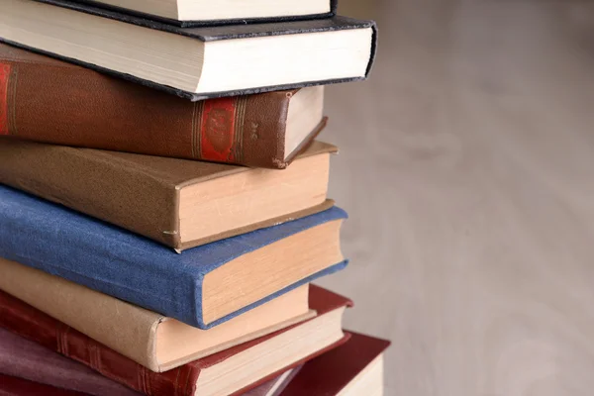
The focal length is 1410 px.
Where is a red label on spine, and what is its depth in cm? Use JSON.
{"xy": [218, 130], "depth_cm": 89.0}
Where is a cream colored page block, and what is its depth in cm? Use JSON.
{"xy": [284, 59], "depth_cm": 89.5}
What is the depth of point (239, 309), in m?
0.90
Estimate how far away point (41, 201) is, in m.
0.96
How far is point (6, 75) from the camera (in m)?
0.93
